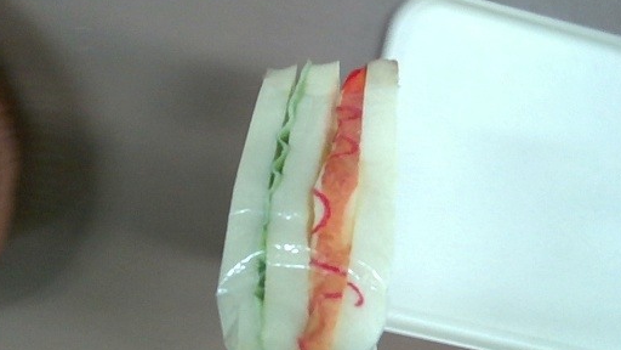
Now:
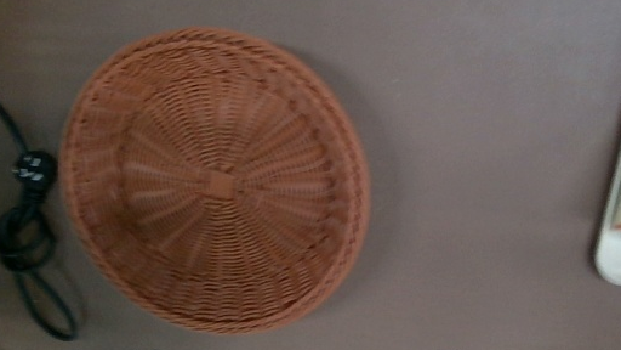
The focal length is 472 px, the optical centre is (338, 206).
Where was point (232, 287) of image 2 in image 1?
out of view
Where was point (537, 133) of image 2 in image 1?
hidden
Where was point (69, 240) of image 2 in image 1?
out of view
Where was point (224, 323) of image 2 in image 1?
out of view
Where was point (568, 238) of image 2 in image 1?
hidden
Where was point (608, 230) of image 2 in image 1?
hidden
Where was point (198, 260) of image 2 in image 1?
out of view
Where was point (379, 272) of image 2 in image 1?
[73, 273]
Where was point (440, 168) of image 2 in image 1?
[143, 155]
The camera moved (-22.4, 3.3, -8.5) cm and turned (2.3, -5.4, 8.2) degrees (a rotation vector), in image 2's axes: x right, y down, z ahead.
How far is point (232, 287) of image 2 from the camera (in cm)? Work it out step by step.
Match in image 1: out of view, so can't triangulate
Estimated depth ≈ 50.9 cm
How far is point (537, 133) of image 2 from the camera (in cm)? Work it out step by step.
Match in image 1: hidden, so can't triangulate
Estimated depth ≈ 45.2 cm
